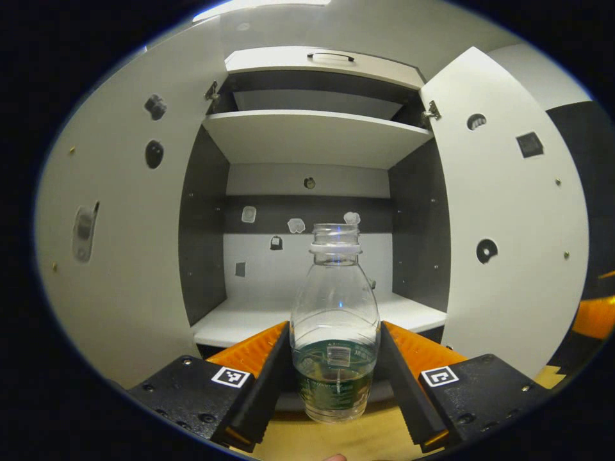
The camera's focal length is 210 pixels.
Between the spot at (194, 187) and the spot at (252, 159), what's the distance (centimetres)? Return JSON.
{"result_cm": 23.7}
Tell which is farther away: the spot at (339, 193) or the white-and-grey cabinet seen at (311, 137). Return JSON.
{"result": "spot at (339, 193)"}
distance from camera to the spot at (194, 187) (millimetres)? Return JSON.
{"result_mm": 335}
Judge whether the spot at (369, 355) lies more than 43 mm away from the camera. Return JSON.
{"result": true}
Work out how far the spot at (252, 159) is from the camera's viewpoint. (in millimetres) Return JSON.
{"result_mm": 523}
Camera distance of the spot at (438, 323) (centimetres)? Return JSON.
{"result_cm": 28.8}
